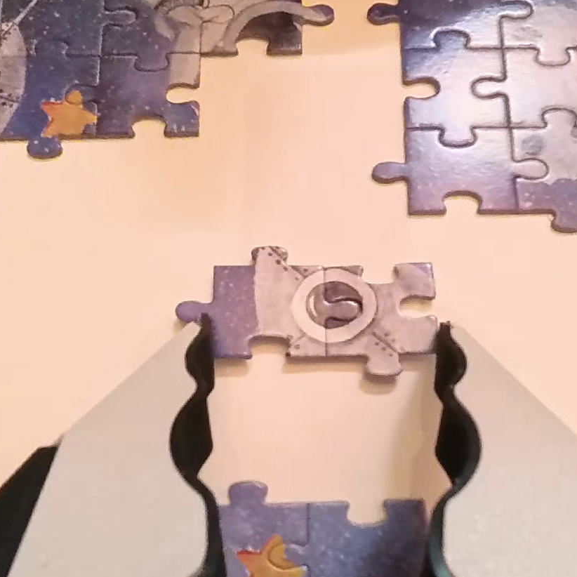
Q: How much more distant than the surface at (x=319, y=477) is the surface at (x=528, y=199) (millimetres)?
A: 22 millimeters, approximately.
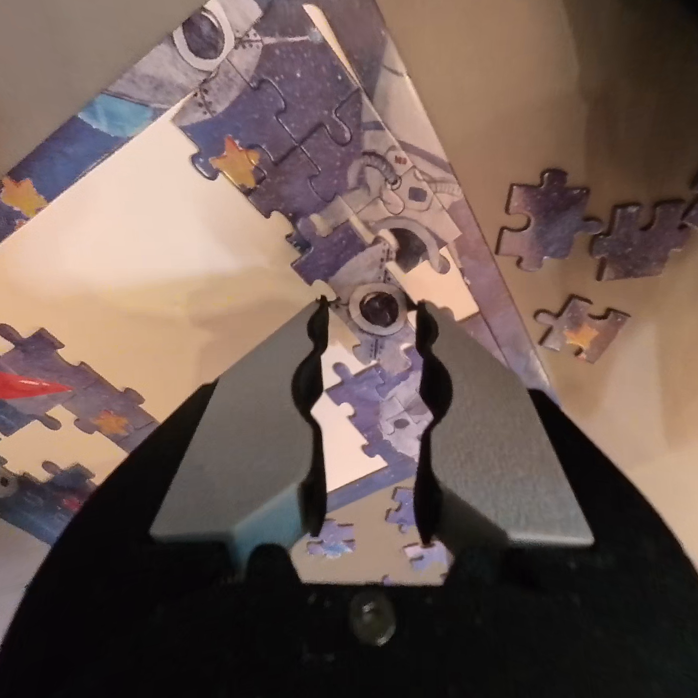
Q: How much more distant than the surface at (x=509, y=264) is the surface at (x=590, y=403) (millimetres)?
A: 39 millimeters, approximately.
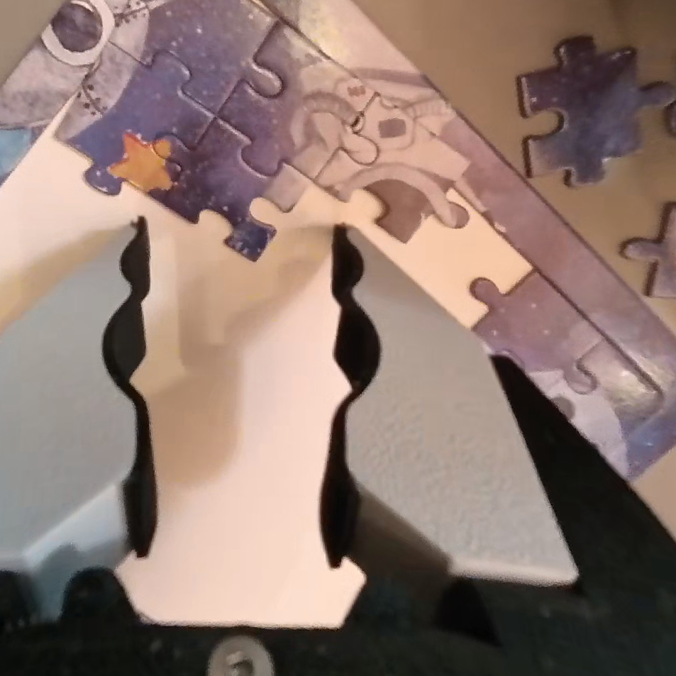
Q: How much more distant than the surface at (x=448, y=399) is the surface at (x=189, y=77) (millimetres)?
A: 46 millimeters, approximately.
